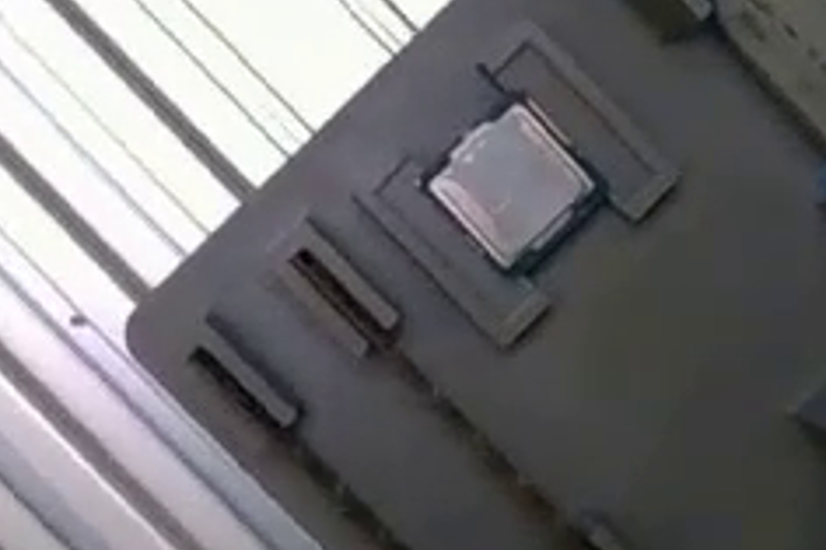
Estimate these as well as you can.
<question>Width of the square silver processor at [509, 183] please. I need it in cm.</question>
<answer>3.5 cm</answer>
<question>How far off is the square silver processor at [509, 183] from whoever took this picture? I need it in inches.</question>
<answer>14.1 in</answer>
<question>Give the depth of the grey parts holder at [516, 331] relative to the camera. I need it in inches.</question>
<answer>14.3 in</answer>
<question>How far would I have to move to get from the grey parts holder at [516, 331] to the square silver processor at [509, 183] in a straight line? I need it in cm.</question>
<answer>3.8 cm</answer>
